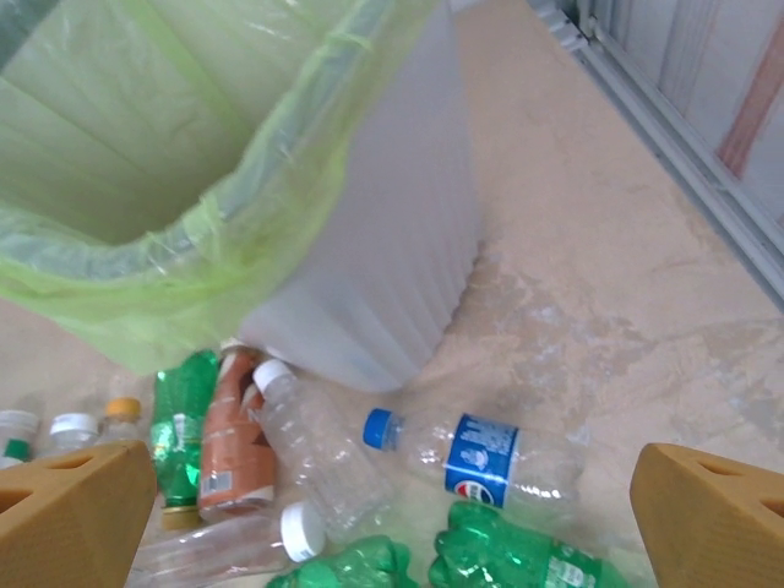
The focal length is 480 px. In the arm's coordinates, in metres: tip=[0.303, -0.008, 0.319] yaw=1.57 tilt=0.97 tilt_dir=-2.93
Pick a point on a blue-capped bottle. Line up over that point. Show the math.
Blue-capped bottle: pixel (505, 466)
Where the gripper would land: (513, 515)
Gap right in the picture: about -0.001 m
Gap up in the picture: about 0.029 m
Picture right, in the arm's axes = (cos(yaw), sin(yaw)) = (cos(1.57), sin(1.57)) = (0.001, 1.000)
Picture up, in the arm's axes = (-sin(yaw), cos(yaw)) = (-1.000, 0.001)
Move = gap right * picture right + gap up * picture up = -0.001 * (0.001, 1.000) + 0.029 * (-1.000, 0.001) = (-0.029, -0.001) m
Target = tip + move = (0.303, -0.008) + (-0.029, -0.001) = (0.274, -0.009) m
Distance to move = sqrt((-0.029)^2 + (-0.001)^2) = 0.029 m
Lined up to begin with (within 0.02 m)? 0.029 >= 0.02, so no
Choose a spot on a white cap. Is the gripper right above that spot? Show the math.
White cap: pixel (303, 532)
Where the gripper would land: (513, 515)
Gap right in the picture: about -0.148 m
Gap up in the picture: about -0.011 m
Picture right, in the arm's axes = (cos(yaw), sin(yaw)) = (cos(1.57), sin(1.57)) = (0.001, 1.000)
Picture up, in the arm's axes = (-sin(yaw), cos(yaw)) = (-1.000, 0.001)
Move = gap right * picture right + gap up * picture up = -0.148 * (0.001, 1.000) + (-0.011) * (-1.000, 0.001) = (0.011, -0.148) m
Target = tip + move = (0.303, -0.008) + (0.011, -0.148) = (0.314, -0.156) m
Distance to move = sqrt(0.011^2 + (-0.148)^2) = 0.148 m
Lined up (within 0.02 m)? 0.148 >= 0.02, so no
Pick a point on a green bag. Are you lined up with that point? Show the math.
Green bag: pixel (175, 131)
Where the gripper would land: (513, 515)
Gap right in the picture: about -0.210 m
Gap up in the picture: about 0.262 m
Picture right, in the arm's axes = (cos(yaw), sin(yaw)) = (cos(1.57), sin(1.57)) = (0.001, 1.000)
Picture up, in the arm's axes = (-sin(yaw), cos(yaw)) = (-1.000, 0.001)
Move = gap right * picture right + gap up * picture up = -0.210 * (0.001, 1.000) + 0.262 * (-1.000, 0.001) = (-0.262, -0.210) m
Target = tip + move = (0.303, -0.008) + (-0.262, -0.210) = (0.041, -0.218) m
Distance to move = sqrt((-0.262)^2 + (-0.210)^2) = 0.336 m
Lined up (within 0.02 m)? 0.336 >= 0.02, so no
